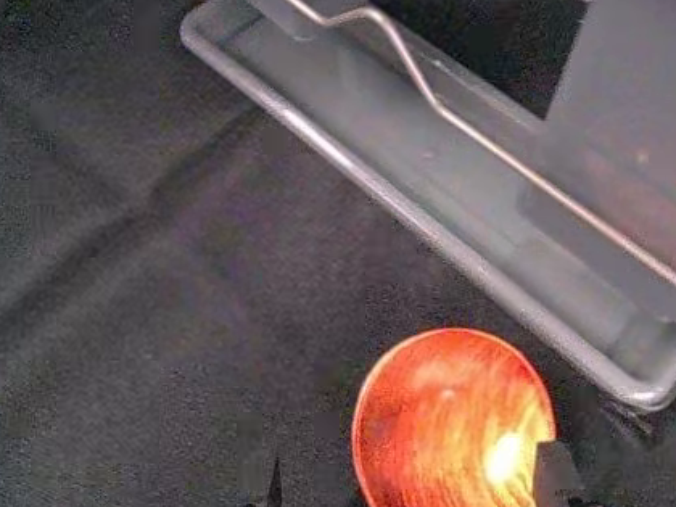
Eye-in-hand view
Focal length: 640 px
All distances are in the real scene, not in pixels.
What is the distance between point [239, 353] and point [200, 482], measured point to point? 4.3 centimeters.
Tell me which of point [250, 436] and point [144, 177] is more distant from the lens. Point [144, 177].
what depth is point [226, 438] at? 21.3 centimeters.
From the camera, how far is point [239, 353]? 22.4 centimeters.
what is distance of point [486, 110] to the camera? 24.5 centimeters.
